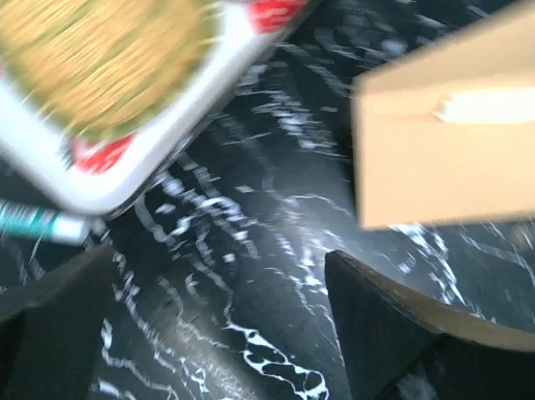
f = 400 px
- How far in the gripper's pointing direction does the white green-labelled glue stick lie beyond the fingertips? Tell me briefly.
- Close to 127 mm.
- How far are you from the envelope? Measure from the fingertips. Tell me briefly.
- The fingertips are 244 mm from the envelope.
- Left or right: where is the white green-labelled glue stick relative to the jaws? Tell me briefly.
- I'd say left.
